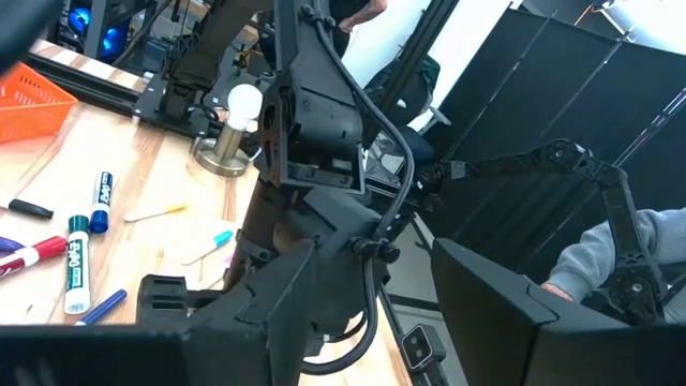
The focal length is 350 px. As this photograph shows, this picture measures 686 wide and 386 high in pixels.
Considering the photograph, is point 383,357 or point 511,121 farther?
point 511,121

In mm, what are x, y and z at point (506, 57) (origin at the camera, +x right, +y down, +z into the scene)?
(1175, -1011, 2511)

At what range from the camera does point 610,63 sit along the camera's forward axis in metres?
1.908

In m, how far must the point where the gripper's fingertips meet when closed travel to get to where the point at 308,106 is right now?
0.157

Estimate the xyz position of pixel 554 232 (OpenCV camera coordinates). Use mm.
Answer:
(1163, 199, 1913)

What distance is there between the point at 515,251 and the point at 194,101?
2.023m

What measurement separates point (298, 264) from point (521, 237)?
2.263 meters

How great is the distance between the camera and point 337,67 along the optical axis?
27.1cm

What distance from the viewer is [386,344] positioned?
476 millimetres

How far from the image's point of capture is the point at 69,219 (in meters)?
0.387

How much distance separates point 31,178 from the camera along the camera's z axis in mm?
406

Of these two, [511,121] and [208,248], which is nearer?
[208,248]

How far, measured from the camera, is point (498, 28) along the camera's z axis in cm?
263.1

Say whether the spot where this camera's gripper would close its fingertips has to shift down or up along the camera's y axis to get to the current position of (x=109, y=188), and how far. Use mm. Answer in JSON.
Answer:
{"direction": "up", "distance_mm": 29}

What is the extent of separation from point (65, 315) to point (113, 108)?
16.19 inches

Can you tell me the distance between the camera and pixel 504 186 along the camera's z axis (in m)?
2.226

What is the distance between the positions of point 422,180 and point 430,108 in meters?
2.139

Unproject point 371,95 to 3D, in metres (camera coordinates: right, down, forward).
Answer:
(0.051, -0.196, 0.679)

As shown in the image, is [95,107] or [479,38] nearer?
[95,107]

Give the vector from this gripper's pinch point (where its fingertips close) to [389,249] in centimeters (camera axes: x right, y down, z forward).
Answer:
(1.6, 1.2, 9.5)

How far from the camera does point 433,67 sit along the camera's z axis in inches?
103.32

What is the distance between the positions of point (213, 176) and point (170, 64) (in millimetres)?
198

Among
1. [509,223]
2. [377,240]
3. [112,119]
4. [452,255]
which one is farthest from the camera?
[509,223]

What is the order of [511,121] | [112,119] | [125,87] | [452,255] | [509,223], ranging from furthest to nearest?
1. [511,121]
2. [509,223]
3. [125,87]
4. [112,119]
5. [452,255]

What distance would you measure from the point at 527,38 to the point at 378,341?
8.588 feet

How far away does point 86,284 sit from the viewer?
12.80 inches

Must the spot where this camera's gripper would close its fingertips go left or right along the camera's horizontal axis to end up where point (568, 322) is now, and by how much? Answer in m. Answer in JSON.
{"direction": "right", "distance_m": 0.028}
